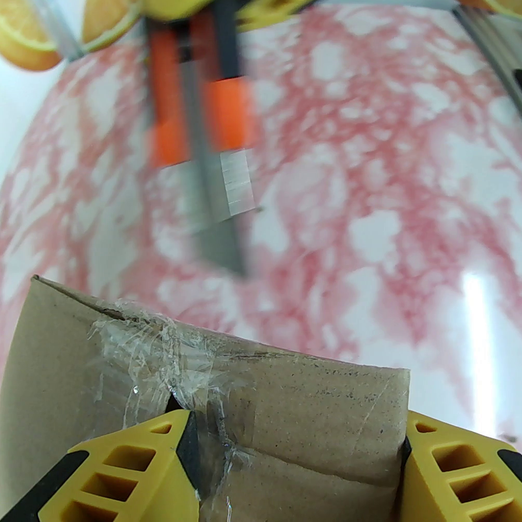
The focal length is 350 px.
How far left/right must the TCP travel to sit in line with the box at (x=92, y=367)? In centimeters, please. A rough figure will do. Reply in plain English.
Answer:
The TCP must translate sideways to align with the box at (x=92, y=367), by 6 centimeters to the left.
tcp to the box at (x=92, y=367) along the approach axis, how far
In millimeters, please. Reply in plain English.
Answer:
Counting only the direction the gripper points, the box at (x=92, y=367) is ahead of the jaw tips by 9 millimeters.
